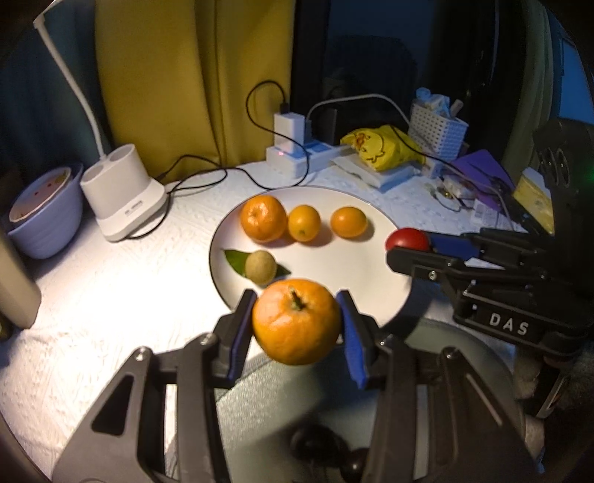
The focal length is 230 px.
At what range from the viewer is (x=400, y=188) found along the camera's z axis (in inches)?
12.59

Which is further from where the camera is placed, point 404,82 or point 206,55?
point 404,82

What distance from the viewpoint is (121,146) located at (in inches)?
8.74

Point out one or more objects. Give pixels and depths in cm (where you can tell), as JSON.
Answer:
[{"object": "red tomato", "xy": [407, 239], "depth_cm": 14.6}, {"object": "stem", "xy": [297, 302], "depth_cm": 9.1}, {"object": "white plate", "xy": [382, 268]}, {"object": "leaf", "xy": [236, 261], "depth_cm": 19.4}, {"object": "white basket", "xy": [438, 128], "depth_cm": 32.6}, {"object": "yellow bag", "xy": [382, 147], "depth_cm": 29.7}]

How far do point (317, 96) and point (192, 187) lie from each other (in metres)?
0.281

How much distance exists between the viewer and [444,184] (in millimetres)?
328

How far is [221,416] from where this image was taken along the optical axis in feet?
0.362

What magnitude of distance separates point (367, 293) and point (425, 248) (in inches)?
2.54

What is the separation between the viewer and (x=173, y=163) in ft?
0.974

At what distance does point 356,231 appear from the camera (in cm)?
21.7

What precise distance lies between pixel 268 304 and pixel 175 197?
0.834 ft

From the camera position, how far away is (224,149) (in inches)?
12.76

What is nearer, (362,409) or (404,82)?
(362,409)

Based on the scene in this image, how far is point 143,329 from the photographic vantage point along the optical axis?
147 mm

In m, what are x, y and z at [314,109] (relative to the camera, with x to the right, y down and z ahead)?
(0.030, -0.209, 0.323)

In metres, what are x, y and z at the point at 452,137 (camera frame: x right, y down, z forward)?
(0.311, -0.202, 0.337)

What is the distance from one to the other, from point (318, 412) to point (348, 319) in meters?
0.084

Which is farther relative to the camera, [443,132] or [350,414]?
[443,132]
